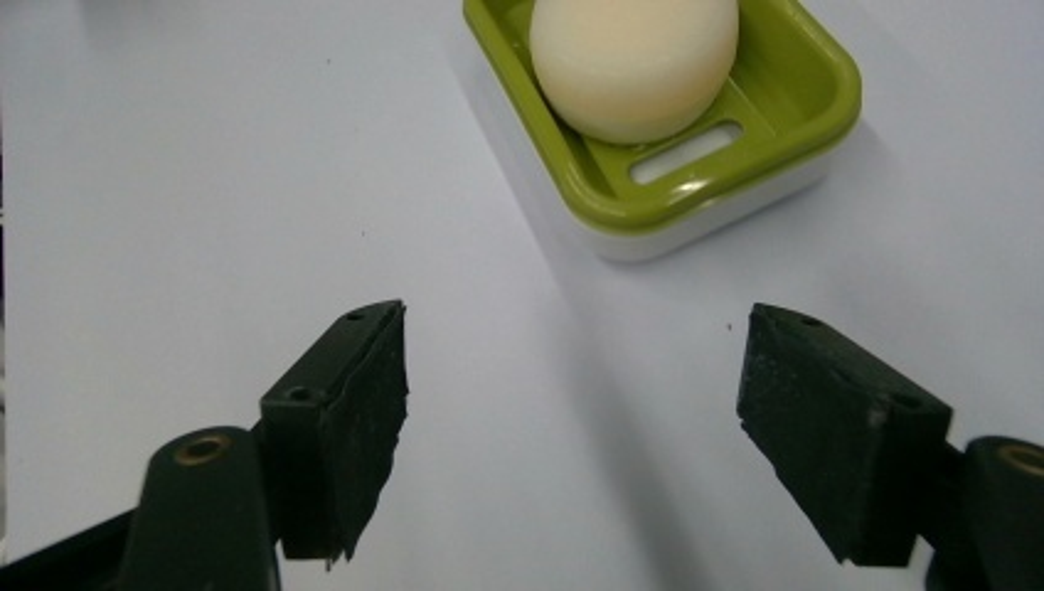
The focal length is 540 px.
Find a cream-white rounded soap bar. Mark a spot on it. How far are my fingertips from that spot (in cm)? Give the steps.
Where the fingertips would meet: at (563, 336), depth ≈ 11.2 cm
Cream-white rounded soap bar: at (631, 55), depth ≈ 15.5 cm
Forward = object depth - fingertip depth = 15.5 - 11.2 = 4.3 cm
Right of the fingertips ≈ 2.4 cm
Down from the fingertips ≈ -7.9 cm
Distance = √(forward² + right² + down²) = √(4.3² + 2.4² + (-7.9)²) = 9.3 cm
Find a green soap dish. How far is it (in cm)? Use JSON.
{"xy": [651, 195], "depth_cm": 14.9}
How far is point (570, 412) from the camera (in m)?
0.169
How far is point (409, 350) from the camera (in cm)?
18.7
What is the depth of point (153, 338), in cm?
21.2
